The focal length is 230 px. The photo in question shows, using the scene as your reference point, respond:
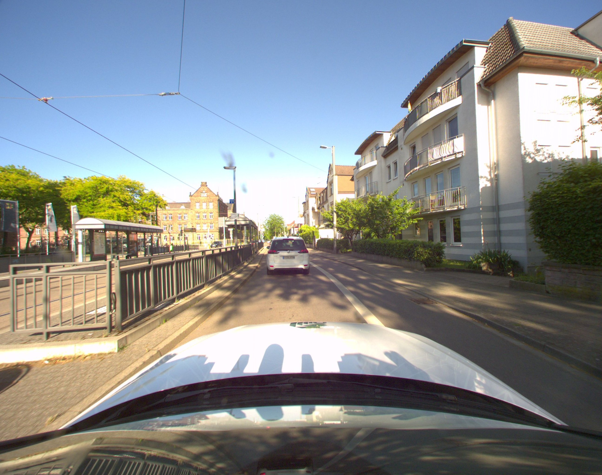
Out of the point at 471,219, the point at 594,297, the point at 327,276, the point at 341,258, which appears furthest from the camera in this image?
the point at 341,258

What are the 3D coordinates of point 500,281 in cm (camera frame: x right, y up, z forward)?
(578, -133, 667)

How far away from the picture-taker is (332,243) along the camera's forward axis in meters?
21.6

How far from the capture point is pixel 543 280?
16.8 ft

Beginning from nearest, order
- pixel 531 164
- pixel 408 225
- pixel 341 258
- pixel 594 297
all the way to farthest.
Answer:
pixel 594 297, pixel 531 164, pixel 408 225, pixel 341 258

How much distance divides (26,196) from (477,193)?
58303 millimetres

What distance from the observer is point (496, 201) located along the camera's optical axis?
10.9 meters

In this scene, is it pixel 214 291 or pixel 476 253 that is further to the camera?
pixel 476 253

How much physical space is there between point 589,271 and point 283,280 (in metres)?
7.50

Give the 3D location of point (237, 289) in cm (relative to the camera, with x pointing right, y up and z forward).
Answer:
(-202, -159, 677)

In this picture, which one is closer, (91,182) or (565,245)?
(565,245)

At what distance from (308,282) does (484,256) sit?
7.98 m

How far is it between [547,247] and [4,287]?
17.8 m

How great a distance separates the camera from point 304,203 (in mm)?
61066

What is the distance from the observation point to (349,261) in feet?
44.7

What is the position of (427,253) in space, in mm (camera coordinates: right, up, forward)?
(4951, -705, 9104)

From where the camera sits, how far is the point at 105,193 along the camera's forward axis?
124 feet

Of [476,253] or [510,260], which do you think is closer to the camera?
[510,260]

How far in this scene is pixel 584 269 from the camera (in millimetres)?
4433

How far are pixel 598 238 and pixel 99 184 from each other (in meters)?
48.9

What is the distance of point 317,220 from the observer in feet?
172

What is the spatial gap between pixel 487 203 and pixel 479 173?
4.93ft

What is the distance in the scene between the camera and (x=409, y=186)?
54.5 feet
